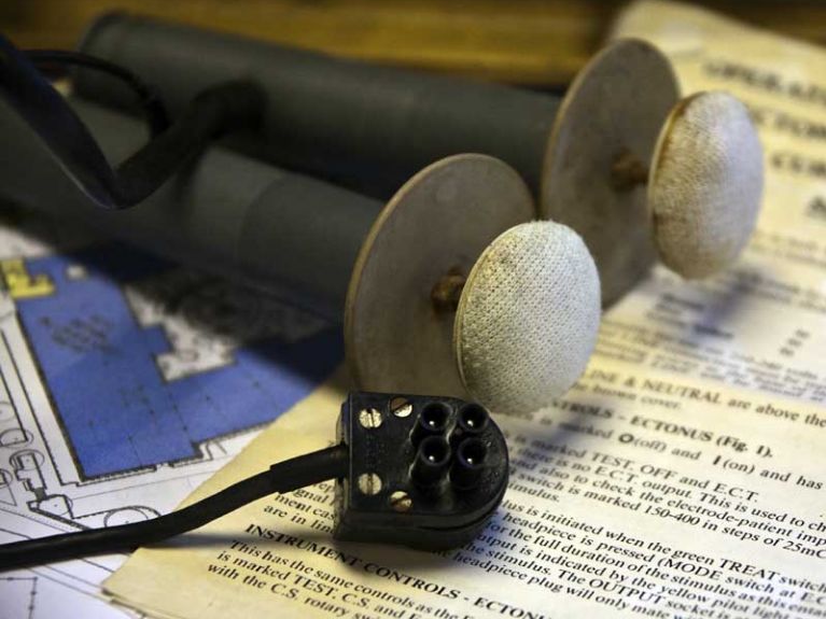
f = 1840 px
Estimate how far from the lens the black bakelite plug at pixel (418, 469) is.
382 millimetres or so.
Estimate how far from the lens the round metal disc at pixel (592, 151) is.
456 millimetres or so.
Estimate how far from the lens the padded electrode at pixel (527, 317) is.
399 millimetres or so.
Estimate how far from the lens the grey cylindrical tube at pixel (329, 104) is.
469 millimetres or so.
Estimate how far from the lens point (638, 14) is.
547 millimetres or so.
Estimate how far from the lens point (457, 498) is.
385 millimetres or so.
